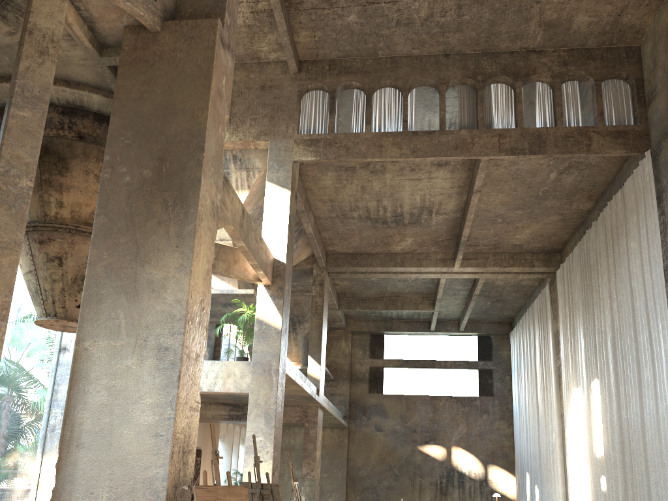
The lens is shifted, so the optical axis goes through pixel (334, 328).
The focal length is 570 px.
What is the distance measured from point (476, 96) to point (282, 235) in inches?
225

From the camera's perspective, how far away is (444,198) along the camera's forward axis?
16.3 meters

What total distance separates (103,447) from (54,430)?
8.41 metres

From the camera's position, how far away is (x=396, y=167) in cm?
1471

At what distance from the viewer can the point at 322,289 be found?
2037cm

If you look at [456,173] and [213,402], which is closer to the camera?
[456,173]

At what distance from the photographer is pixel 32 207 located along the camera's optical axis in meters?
8.02

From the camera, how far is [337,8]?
1258cm

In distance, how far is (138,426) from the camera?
5.24 metres

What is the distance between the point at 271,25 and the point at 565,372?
13.3m

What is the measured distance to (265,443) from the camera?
11943mm

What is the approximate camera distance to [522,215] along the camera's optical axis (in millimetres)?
17075

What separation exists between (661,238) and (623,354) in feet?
9.77

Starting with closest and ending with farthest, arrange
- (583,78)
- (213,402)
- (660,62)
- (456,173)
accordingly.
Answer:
(660,62)
(583,78)
(456,173)
(213,402)

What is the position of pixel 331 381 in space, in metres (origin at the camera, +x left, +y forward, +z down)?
(0.15, 28.81, 2.71)

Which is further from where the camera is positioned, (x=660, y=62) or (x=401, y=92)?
(x=401, y=92)

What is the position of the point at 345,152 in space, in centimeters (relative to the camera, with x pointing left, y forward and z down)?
(-27, 1342, -411)

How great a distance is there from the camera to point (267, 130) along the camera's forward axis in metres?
13.8

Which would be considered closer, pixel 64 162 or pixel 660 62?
pixel 64 162

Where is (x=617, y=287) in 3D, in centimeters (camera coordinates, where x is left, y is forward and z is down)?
(-687, 1389, -99)

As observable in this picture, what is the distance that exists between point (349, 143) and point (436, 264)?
25.2ft

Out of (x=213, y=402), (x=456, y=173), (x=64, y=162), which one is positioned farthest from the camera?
(x=213, y=402)

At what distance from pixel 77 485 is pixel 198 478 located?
16.0m
